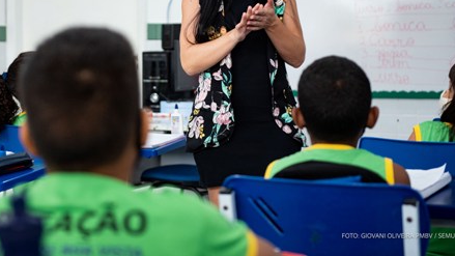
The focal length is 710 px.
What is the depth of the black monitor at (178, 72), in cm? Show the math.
Edge pixels: (177, 40), (183, 92)
Actual size ≈ 33.0 cm
Apparent size = √((183 - 177)² + (92 - 40)²) = 52 px
Distance from the camera = focal length × actual size / apparent size = 710 × 33.0 / 52 = 450.6 cm
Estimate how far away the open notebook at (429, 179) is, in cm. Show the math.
Edge pixels: (410, 185), (451, 178)
Actual size ≈ 10.7 cm
Apparent size = √((451 - 410)² + (185 - 178)²) = 42 px
Distance from the camera = focal length × actual size / apparent size = 710 × 10.7 / 42 = 180.9 cm
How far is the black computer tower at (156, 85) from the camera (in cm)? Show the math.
Edge pixels: (156, 51), (156, 111)
Actual size ≈ 38.3 cm
Apparent size = 111 - 51 = 60 px
Distance from the camera = focal length × actual size / apparent size = 710 × 38.3 / 60 = 453.2 cm
